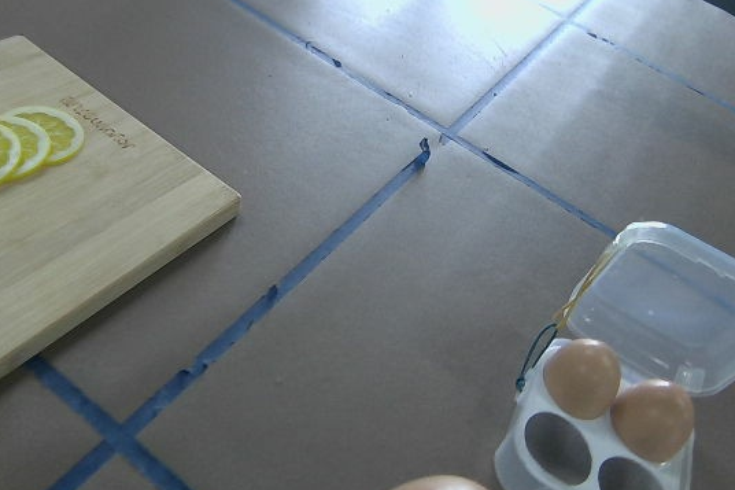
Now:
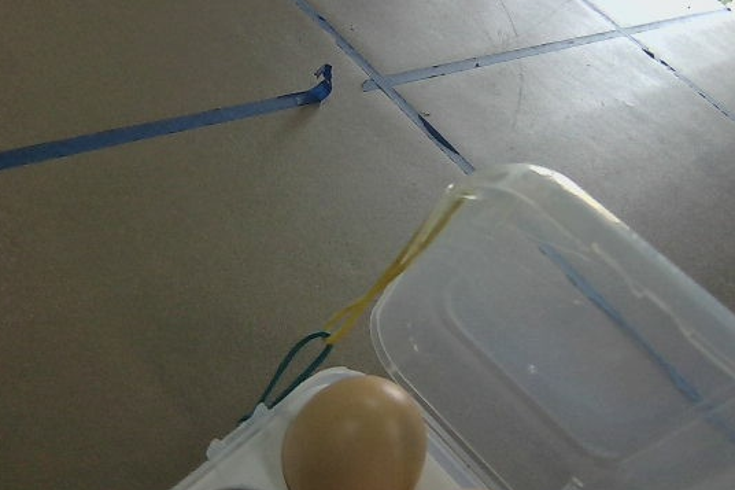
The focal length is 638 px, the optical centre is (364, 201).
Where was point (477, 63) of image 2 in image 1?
[494, 93]
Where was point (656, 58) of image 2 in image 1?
[598, 37]
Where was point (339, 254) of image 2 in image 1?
[493, 269]
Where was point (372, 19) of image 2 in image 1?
[416, 81]
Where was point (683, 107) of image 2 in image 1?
[631, 76]
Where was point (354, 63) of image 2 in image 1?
[426, 125]
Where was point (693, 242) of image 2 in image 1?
[673, 187]
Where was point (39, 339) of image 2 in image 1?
[390, 370]
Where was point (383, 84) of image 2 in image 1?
[451, 134]
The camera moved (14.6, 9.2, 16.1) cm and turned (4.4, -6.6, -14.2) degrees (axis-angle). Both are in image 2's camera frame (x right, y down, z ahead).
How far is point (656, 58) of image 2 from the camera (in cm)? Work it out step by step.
Match in image 1: (598, 37)
Lens distortion: small
Corrected for the turn = (598, 37) rotated by (-4.4, 6.6, 14.2) degrees = (710, 154)
Shift in y = 154 - 58 = 96 px
Pixels from centre = 154 - 201 = -47 px
Depth = (focal length * move down - pixels from centre * move ahead) / shift = (638 * 9.2 - (-47) * 16.1) / 96 = (5869.6 - (-756.7)) / 96 = 6626.3 / 96 = 69.0 cm
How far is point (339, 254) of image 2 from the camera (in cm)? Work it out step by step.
Match in image 1: (493, 269)
Lens distortion: small
Corrected for the turn = (493, 269) rotated by (-4.4, 6.6, 14.2) degrees = (545, 362)
Shift in x = 545 - 339 = 206 px
Pixels from centre = 545 - 364 = 181 px
Depth = (focal length * move right - pixels from centre * move ahead) / shift = (638 * 14.6 - 181 * 16.1) / 206 = (9314.8 - 2914.1) / 206 = 6400.7 / 206 = 31.1 cm
